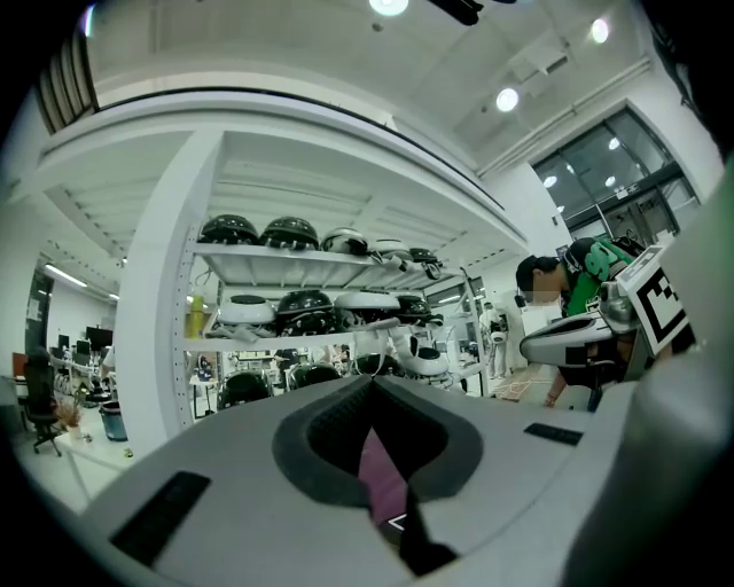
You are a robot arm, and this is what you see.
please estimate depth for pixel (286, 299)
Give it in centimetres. 81.6 centimetres, roughly.
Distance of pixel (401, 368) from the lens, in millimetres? Looks like 1031 millimetres.
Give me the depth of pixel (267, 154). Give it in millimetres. It's roughly 900 millimetres from the lens.
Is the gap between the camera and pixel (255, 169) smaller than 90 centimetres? No.
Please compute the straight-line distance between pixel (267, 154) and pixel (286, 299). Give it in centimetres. I get 102.1 centimetres.
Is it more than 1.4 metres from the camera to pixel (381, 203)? Yes.
